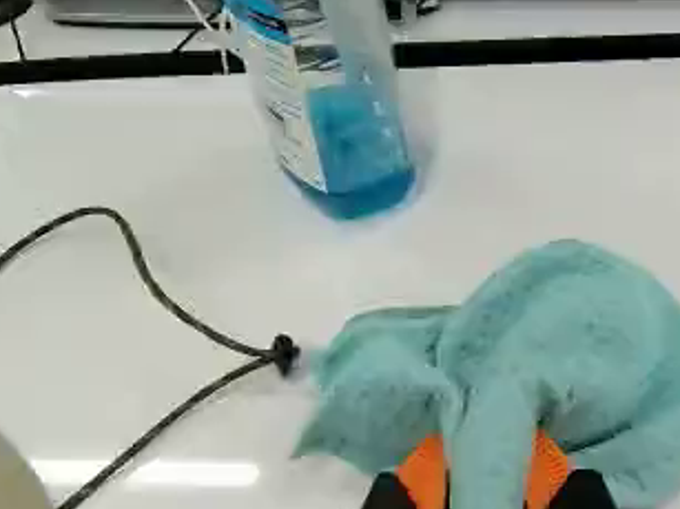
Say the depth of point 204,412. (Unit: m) Approx. 0.237 m.
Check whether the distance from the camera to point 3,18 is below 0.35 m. Nope.
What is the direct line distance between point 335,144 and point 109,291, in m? Approx. 0.135 m.
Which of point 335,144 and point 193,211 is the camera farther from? Point 193,211.
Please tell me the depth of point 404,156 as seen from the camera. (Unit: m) Approx. 0.302 m.
